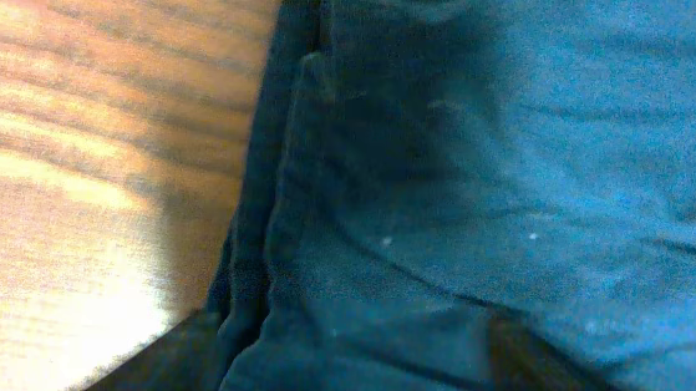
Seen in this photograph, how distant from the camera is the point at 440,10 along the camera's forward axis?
13.5 cm

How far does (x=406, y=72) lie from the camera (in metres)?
0.135

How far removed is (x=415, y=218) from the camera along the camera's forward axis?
5.45 inches

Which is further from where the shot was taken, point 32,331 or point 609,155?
point 609,155

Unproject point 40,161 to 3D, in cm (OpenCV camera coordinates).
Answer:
(-9.3, -1.0, 12.1)

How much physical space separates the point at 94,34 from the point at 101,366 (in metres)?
0.103

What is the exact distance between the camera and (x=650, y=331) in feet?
0.485

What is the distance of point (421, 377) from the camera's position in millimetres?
140

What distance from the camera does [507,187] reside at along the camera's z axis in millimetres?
141

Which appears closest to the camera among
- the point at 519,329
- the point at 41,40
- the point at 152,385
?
the point at 152,385

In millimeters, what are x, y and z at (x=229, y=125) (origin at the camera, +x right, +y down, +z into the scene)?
(-38, -23, 131)

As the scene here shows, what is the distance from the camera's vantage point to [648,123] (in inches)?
5.80

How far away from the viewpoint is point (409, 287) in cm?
13.8

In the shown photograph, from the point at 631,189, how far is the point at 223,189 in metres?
0.146

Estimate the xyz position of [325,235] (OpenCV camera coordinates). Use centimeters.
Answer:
(-0.7, 1.3, 13.4)

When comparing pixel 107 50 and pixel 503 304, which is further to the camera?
pixel 503 304

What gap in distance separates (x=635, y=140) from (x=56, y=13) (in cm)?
19.9

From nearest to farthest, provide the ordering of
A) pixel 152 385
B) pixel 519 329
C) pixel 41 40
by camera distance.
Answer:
pixel 152 385 → pixel 41 40 → pixel 519 329

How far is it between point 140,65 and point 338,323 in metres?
0.103

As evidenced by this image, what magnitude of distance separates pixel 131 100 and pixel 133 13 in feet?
0.089

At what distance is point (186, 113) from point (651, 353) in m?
0.186

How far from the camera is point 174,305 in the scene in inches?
5.14

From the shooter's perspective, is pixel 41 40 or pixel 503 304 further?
pixel 503 304
